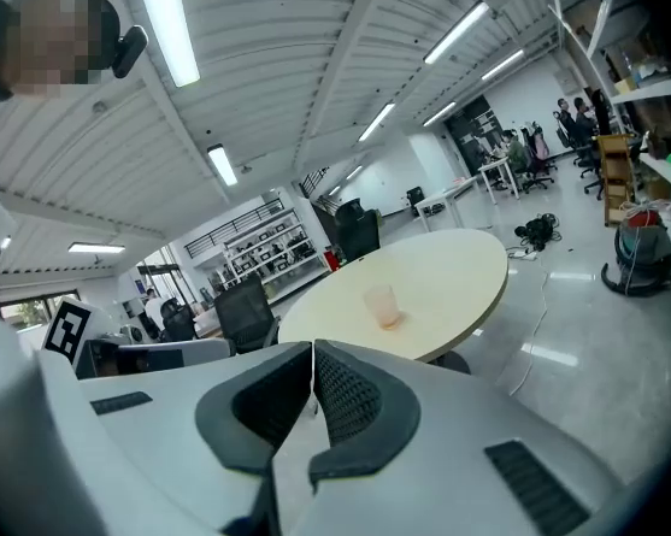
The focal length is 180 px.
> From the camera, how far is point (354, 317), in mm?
628 mm
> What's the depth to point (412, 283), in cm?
64.9 cm
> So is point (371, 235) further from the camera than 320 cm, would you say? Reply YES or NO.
NO
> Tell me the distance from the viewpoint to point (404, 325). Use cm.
46.4 cm
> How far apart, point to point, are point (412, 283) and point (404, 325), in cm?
23.0 cm
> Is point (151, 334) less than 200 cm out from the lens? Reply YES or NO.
NO
